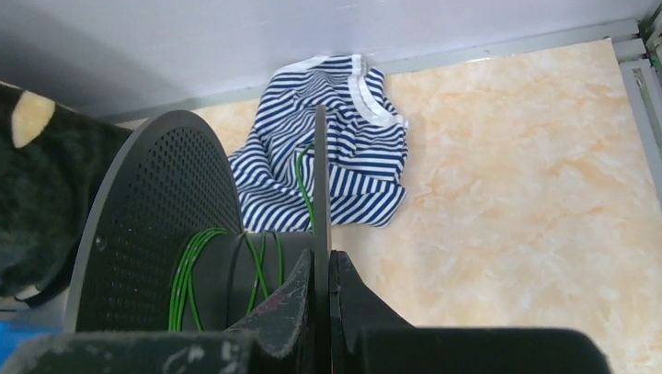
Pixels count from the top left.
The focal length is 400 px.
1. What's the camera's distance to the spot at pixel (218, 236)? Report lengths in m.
Close to 0.184 m.
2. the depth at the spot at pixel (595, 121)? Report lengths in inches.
The spot at pixel (595, 121) sits about 17.3 in away.
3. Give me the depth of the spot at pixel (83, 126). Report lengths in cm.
It's about 49.7 cm away.
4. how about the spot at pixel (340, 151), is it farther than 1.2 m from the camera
Nope
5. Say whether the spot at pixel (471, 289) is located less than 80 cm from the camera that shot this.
Yep
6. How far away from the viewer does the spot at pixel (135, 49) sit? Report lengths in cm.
54.1 cm.
